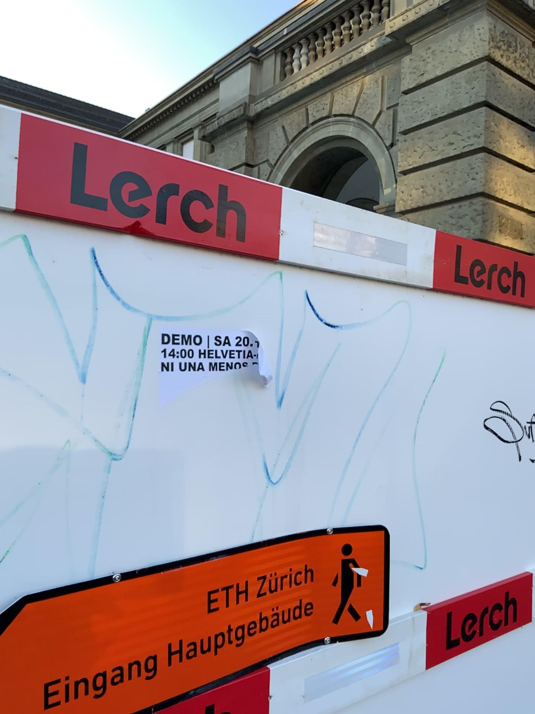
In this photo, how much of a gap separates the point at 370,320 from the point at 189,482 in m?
0.58

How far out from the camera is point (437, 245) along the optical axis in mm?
1559

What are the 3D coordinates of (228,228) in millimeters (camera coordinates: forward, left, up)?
(1130, 72, 229)

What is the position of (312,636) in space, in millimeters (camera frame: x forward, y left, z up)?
(1270, -98, -612)

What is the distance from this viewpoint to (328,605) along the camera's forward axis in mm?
1286

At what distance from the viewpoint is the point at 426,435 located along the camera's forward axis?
1540 mm

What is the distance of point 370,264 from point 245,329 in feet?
1.22

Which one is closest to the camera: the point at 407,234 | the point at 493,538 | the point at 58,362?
the point at 58,362

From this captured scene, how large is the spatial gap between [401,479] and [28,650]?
92 cm

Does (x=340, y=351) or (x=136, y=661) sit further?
(x=340, y=351)

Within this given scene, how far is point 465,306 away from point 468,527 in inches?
23.9

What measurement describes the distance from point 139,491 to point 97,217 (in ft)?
1.54

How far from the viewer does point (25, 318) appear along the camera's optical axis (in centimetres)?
92

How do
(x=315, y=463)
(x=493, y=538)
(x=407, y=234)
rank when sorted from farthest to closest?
(x=493, y=538) > (x=407, y=234) > (x=315, y=463)

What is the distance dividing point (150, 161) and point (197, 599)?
79 cm

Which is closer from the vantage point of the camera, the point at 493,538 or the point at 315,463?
the point at 315,463

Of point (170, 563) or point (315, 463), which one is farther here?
point (315, 463)

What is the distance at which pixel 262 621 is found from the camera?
1.19m

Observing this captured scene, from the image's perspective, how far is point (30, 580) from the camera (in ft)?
2.98

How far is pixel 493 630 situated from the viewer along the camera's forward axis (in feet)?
5.57

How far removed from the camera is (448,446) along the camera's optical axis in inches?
63.0

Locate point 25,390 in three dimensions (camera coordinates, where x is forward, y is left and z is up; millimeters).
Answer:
(916, 372, -64)

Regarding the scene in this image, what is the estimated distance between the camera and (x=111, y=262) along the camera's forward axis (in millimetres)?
1005
